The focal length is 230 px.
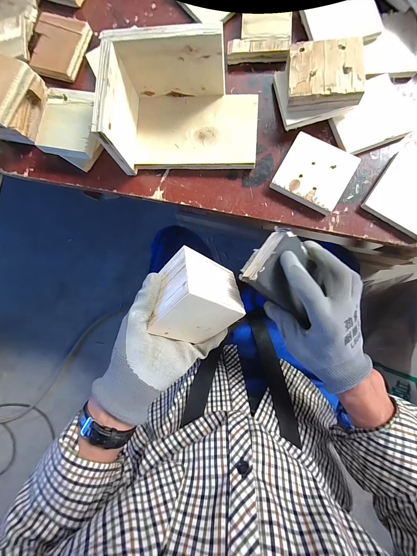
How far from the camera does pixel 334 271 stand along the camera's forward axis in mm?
259

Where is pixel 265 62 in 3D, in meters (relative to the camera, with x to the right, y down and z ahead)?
(0.084, -0.316, 0.338)

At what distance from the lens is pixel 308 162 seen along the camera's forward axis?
31.4 cm

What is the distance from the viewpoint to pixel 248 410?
0.32 m

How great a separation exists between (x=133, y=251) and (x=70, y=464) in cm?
86.3

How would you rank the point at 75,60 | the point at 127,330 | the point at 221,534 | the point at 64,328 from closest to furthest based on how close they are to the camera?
the point at 221,534
the point at 127,330
the point at 75,60
the point at 64,328

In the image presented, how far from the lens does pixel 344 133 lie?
0.32m

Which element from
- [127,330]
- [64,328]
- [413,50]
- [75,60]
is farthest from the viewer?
[64,328]

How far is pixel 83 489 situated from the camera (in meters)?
0.24

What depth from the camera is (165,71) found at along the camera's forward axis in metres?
0.30

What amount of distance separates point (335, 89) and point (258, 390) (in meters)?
0.41

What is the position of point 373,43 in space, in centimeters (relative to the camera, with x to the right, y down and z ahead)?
(22.8, -32.3, 31.8)

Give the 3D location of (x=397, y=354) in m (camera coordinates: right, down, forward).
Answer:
(0.411, 0.166, 0.502)

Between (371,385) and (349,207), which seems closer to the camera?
(371,385)

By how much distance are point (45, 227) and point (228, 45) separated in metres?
1.04

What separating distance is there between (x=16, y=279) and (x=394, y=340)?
1.36m

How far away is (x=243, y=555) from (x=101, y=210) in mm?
1118

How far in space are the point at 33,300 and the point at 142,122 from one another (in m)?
1.02

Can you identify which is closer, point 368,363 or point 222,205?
point 368,363

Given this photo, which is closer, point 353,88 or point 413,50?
point 353,88

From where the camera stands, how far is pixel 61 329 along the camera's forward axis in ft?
3.33

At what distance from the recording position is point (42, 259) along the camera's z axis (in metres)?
1.04

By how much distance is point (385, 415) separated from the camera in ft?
0.85
